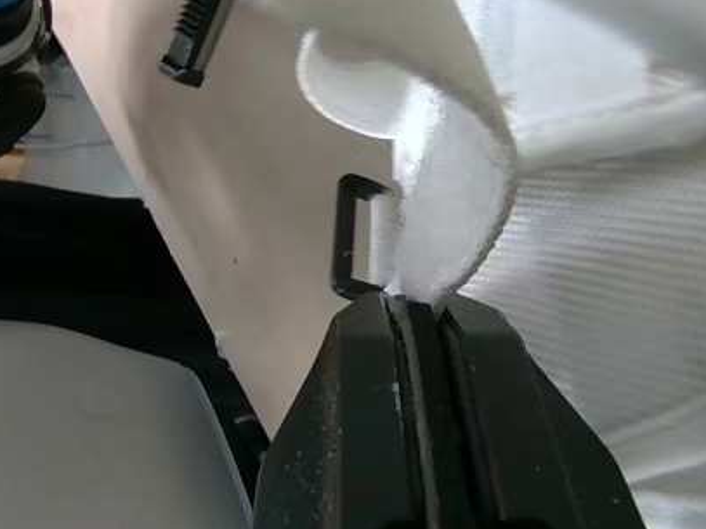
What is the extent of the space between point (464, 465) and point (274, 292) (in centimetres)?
21.5

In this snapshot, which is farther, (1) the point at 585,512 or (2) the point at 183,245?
(2) the point at 183,245

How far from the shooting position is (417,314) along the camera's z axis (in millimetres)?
79

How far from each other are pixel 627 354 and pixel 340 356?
6.0 cm

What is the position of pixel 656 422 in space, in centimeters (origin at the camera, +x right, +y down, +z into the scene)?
(4.8, 2.5, 10.7)

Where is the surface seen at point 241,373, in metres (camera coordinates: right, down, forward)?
(-0.048, 0.047, 0.296)

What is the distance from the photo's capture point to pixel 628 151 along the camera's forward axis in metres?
0.11

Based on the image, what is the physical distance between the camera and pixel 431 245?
8.1 cm

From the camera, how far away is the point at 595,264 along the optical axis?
0.382ft

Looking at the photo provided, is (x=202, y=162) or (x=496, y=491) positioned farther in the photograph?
(x=202, y=162)

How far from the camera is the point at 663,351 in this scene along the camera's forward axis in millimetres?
107

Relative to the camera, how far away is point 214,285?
1.025 ft

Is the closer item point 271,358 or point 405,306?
point 405,306

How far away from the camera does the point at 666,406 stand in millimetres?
106

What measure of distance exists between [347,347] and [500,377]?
0.02 metres

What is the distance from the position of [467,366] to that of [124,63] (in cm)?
36.2

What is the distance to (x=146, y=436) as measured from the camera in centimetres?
27.7

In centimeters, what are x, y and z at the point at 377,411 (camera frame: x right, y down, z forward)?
(0.2, 1.4, 6.4)

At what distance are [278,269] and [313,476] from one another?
0.21 m

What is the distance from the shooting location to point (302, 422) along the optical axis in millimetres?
67

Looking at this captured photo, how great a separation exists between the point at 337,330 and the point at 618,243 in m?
0.06
